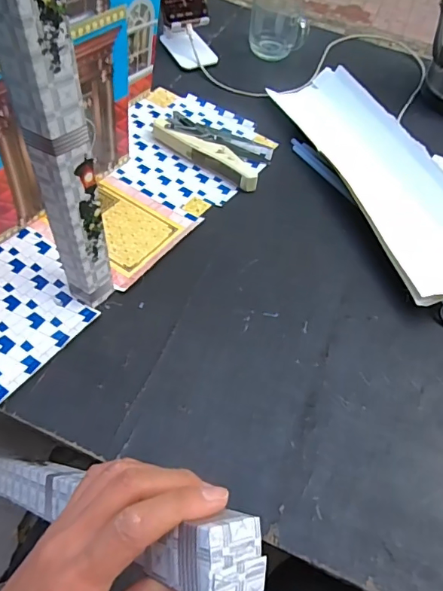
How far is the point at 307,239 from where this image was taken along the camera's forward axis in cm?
51.5

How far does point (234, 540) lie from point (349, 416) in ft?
0.732

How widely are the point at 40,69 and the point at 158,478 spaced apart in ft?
0.806

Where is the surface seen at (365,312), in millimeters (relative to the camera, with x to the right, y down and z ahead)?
(146, 17, 462)

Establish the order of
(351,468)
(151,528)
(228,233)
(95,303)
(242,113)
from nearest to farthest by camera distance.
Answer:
(151,528) → (351,468) → (95,303) → (228,233) → (242,113)

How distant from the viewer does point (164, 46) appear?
0.729m

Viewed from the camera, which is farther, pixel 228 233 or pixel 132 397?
pixel 228 233

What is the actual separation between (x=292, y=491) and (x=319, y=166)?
40.2 centimetres

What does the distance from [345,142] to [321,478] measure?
1.421 feet

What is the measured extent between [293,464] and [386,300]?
0.656ft

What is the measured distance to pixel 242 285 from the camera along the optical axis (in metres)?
0.478

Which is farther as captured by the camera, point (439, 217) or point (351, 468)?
point (439, 217)

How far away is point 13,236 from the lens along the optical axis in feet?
1.629

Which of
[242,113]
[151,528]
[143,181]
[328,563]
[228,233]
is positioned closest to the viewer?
[151,528]

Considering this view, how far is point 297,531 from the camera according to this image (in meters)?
0.345

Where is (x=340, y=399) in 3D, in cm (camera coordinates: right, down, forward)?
(10.6, 9.2, 40.6)

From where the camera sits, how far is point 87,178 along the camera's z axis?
0.348m

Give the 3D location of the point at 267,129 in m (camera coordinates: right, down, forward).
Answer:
(0.066, -0.237, 0.637)

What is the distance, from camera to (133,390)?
15.84 inches

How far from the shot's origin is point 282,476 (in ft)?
1.207

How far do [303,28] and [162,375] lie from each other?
23.26 inches

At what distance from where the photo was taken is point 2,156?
415 mm

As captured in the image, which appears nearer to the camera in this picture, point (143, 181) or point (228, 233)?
point (228, 233)
